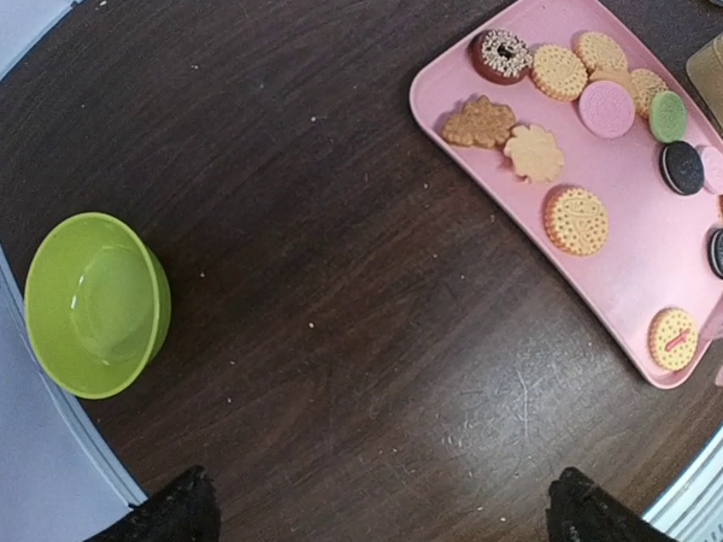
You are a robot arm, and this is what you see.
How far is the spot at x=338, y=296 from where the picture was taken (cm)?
25.9 cm
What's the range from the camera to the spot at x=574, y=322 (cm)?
25.6 cm
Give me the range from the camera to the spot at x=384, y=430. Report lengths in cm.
25.2 cm
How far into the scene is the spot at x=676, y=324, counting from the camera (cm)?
24.4 cm
